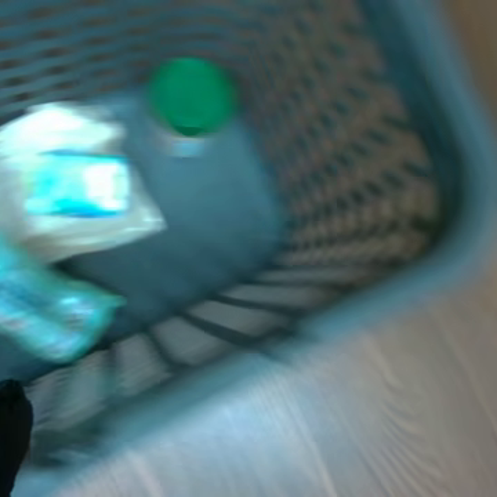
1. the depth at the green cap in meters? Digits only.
0.399
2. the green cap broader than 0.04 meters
Yep.
